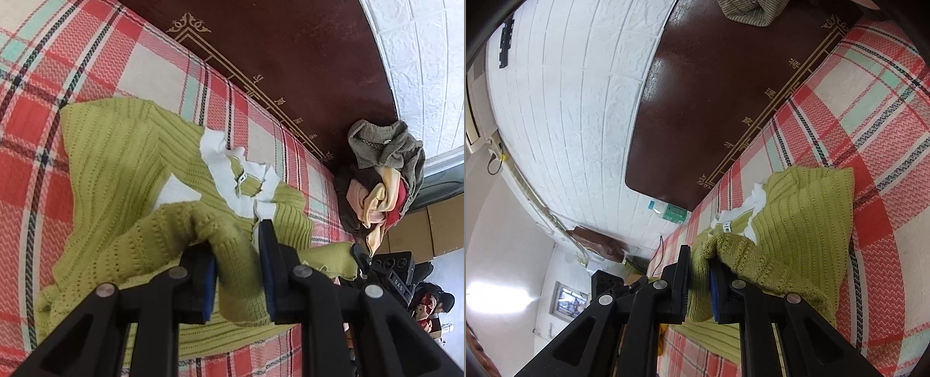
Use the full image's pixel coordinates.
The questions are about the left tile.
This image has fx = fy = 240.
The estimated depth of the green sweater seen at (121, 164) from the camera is 159 millimeters.
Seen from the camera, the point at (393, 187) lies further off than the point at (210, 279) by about 406 millimeters.
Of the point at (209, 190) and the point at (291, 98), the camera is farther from the point at (291, 98).
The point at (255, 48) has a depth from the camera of 313 millimeters.
